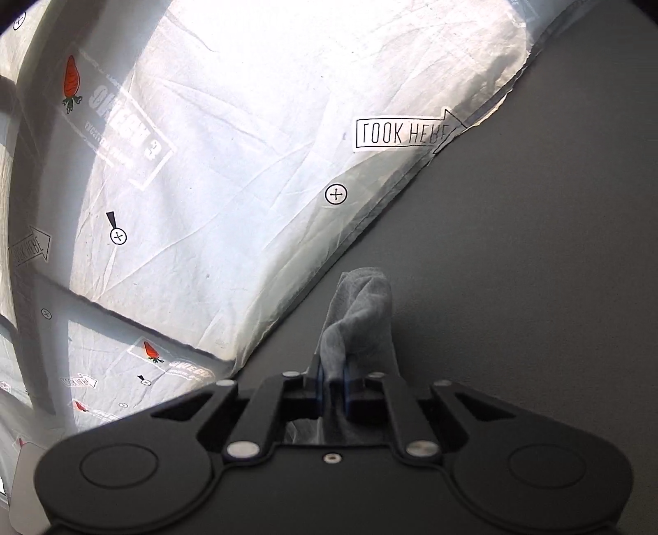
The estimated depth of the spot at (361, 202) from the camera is 382 mm.
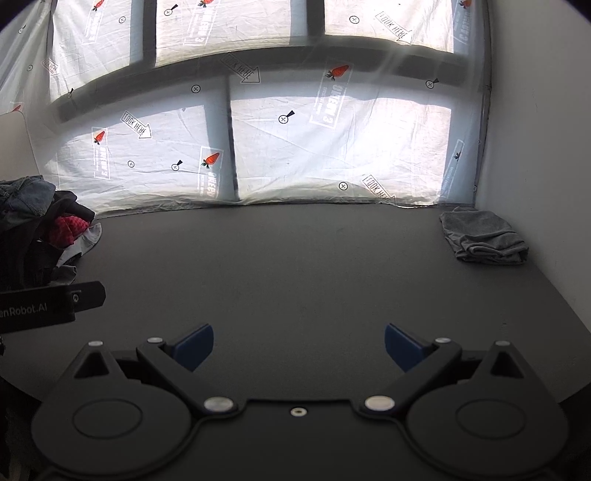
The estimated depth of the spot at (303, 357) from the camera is 406 mm.
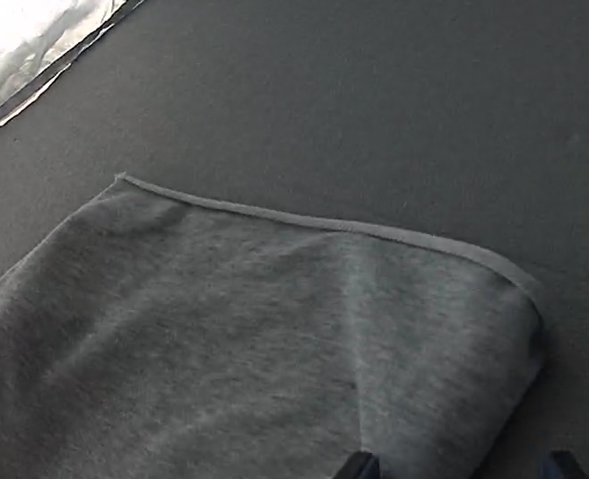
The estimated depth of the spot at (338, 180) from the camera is 280 mm.
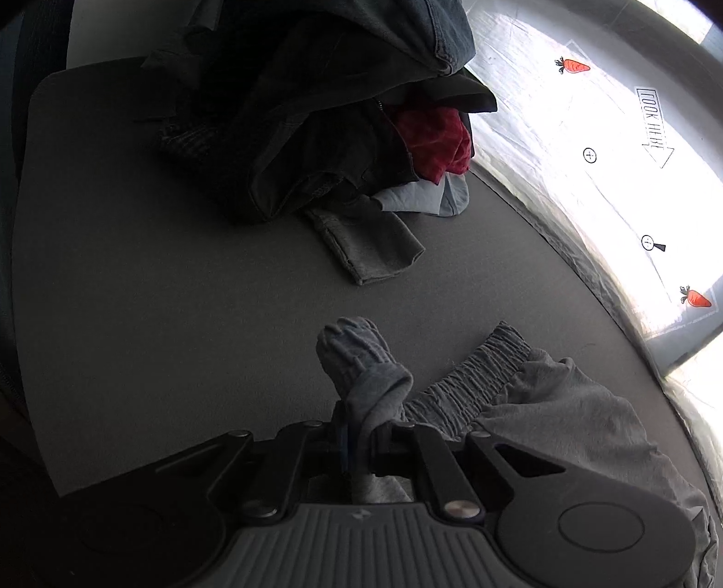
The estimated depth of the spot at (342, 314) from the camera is 286 mm.
